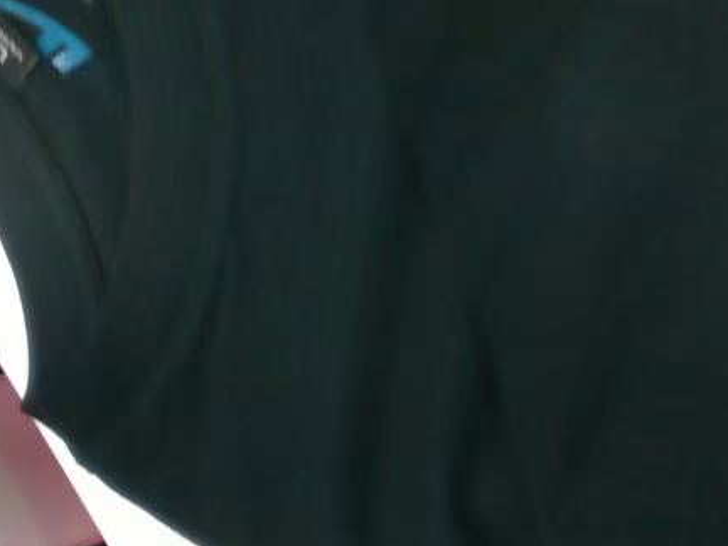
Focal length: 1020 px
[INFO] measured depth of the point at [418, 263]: 268 mm.
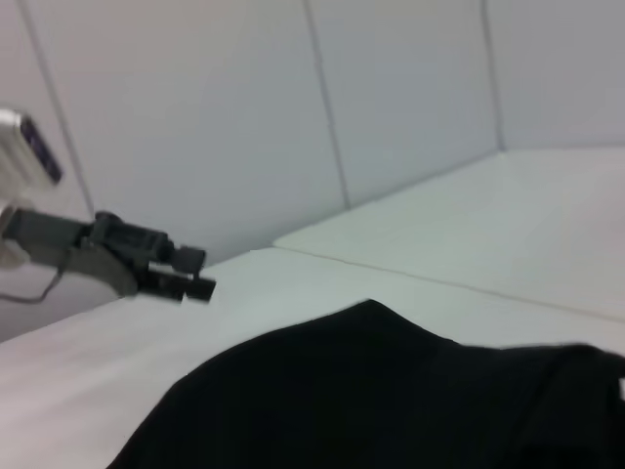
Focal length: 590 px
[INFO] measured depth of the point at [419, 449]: 341 mm.
